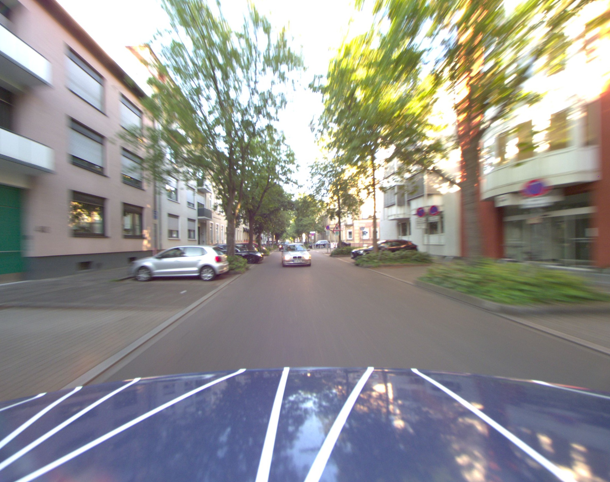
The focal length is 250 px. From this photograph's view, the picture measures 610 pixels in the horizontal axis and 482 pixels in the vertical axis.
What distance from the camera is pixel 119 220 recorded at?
12.4 m

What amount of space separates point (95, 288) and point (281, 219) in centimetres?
3157

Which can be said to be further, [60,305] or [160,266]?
[160,266]

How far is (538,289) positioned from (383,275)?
21.2ft

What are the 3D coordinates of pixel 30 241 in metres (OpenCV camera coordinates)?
(-9.57, 0.02, 7.96)

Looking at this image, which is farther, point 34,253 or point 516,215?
point 516,215

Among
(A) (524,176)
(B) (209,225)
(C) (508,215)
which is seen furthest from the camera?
(B) (209,225)

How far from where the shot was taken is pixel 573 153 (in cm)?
980

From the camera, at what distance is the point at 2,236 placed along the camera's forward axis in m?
7.34

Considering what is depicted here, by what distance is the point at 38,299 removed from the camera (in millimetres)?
6238

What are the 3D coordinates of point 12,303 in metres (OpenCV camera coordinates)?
(-7.54, 1.60, 5.82)

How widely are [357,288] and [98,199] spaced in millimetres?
12372

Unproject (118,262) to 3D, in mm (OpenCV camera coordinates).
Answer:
(-9854, 1101, 12362)

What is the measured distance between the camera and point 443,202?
18.0 metres

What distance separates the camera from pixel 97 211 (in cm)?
1158

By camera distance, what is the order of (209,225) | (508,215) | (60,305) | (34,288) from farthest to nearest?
(209,225) > (508,215) > (34,288) > (60,305)

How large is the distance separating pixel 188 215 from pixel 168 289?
15026 mm

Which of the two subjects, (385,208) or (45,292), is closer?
(45,292)

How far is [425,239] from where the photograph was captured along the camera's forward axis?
20.6 meters

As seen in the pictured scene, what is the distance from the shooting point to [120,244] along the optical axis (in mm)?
12440

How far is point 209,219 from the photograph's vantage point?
2528 centimetres

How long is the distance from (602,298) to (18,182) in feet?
54.4

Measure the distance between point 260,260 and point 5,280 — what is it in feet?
39.4
